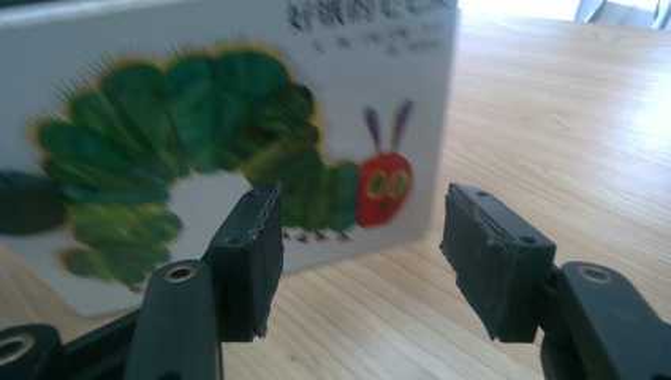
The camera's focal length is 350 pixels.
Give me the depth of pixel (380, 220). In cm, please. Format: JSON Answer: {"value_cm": 16.9}
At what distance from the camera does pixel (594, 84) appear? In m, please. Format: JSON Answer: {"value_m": 0.274}
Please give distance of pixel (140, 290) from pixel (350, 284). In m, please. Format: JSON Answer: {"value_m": 0.103}
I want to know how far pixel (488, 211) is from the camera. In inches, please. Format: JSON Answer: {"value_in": 3.2}
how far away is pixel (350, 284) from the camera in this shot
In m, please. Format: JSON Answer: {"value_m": 0.169}
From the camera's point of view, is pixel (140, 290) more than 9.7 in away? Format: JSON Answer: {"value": false}
